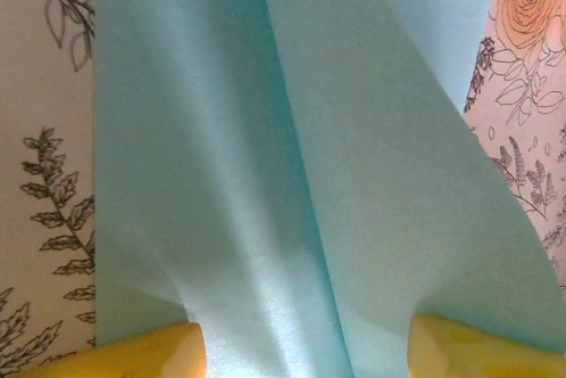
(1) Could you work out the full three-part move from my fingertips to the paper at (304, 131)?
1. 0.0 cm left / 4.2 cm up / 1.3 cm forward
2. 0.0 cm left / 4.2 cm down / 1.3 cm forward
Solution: 1
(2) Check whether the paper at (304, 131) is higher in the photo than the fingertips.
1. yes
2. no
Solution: 1
